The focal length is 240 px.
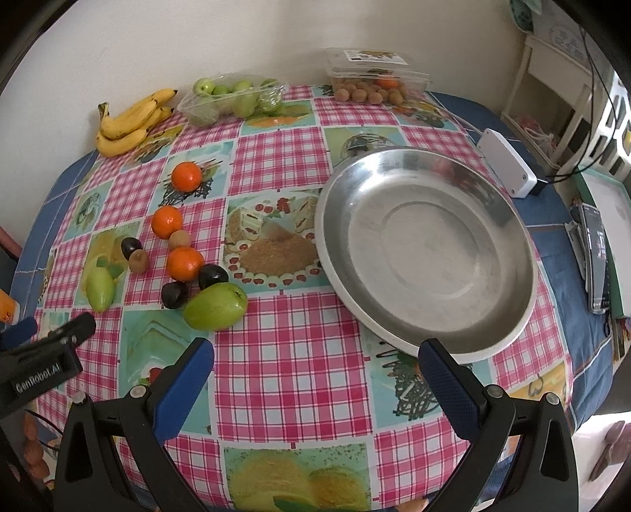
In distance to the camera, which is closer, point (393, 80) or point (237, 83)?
point (393, 80)

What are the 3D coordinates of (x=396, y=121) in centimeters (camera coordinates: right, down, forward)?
(12.9, -23.4, 31.1)

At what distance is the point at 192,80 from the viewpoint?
34.1 centimetres

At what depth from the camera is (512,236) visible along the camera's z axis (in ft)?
0.650

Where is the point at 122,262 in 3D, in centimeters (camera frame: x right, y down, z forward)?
(-23.4, -0.9, 22.7)

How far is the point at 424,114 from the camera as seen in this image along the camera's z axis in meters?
0.329

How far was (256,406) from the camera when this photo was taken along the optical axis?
6.41 inches

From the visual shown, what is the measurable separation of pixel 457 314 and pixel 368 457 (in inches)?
5.59

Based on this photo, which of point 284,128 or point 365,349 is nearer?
point 365,349

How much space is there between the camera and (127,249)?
0.209m

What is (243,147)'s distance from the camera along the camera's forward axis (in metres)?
0.296

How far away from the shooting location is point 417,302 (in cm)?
19.5

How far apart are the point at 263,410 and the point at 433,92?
651mm

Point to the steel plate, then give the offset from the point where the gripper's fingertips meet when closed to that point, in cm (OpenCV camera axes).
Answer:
(513,327), offset (16.5, 1.1, 1.8)

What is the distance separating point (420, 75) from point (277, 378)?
1.515ft

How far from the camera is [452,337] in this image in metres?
0.175

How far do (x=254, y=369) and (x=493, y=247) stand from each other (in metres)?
0.269

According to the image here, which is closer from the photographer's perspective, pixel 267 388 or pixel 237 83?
pixel 267 388
